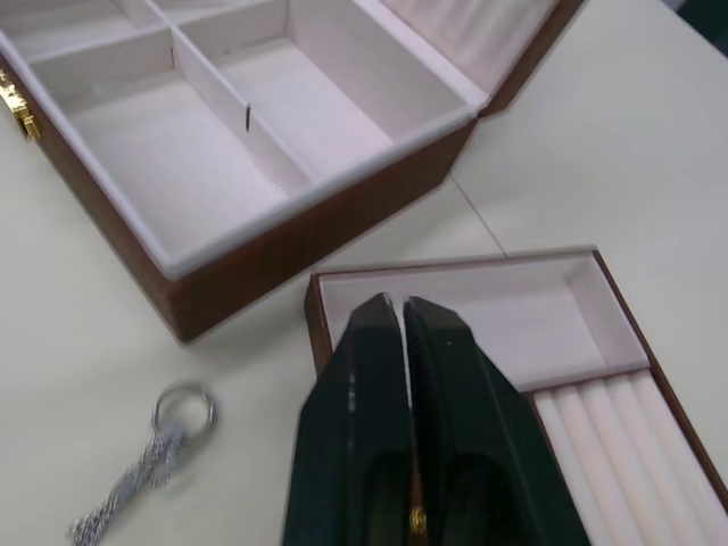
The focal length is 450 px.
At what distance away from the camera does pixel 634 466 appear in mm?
168

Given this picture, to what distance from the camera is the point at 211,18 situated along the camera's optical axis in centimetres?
23.7

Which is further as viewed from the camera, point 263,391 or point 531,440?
point 263,391

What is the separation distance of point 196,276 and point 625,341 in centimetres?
19.5

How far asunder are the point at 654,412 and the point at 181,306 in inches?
7.59

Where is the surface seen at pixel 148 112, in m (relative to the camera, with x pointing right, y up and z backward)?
(-0.109, 0.081, -0.226)

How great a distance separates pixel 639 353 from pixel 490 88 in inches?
5.50

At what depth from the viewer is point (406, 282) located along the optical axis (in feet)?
0.678

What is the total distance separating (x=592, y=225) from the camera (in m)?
0.269

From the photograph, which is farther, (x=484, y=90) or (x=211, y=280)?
(x=484, y=90)

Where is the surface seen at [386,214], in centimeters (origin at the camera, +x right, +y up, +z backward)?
(1.2, 2.9, -22.6)

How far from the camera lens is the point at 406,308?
0.087 metres

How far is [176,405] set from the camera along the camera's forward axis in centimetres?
16.6

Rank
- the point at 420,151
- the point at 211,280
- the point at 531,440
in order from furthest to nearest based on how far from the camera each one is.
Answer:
the point at 420,151 → the point at 211,280 → the point at 531,440

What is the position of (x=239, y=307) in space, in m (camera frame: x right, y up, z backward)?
(-0.053, -0.016, -0.193)

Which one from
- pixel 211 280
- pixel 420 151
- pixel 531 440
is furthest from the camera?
pixel 420 151

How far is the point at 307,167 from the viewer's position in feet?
0.728

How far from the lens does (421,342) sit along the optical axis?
7.4 centimetres

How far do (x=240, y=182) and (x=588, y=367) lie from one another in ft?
0.620

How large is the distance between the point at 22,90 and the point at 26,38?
0.086 m

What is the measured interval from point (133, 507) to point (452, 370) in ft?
0.443

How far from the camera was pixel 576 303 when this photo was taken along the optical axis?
23.3 centimetres
